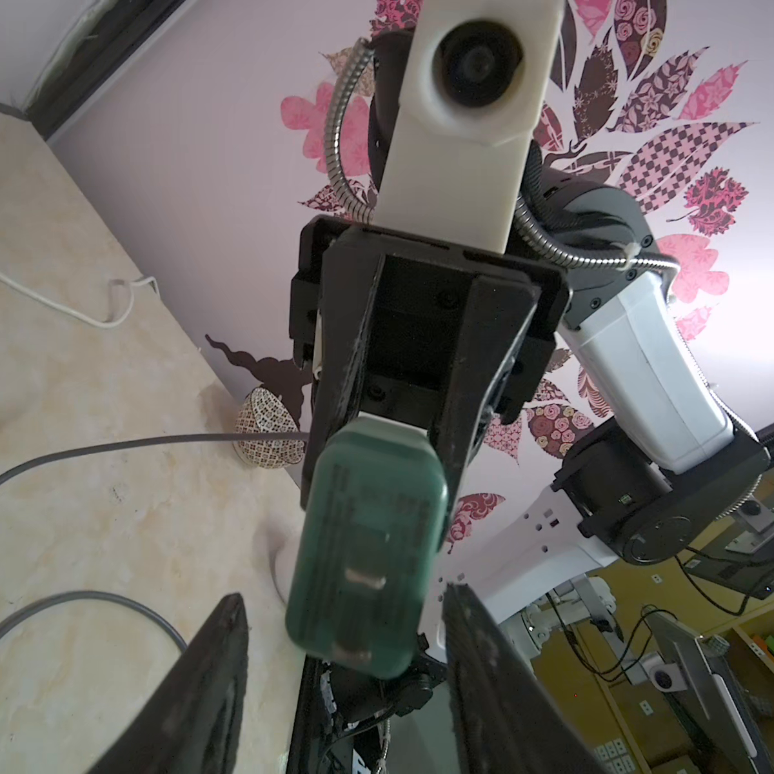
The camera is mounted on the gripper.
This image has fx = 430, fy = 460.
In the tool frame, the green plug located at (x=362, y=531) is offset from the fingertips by 4 mm right, 23 mm up and 0 mm forward.
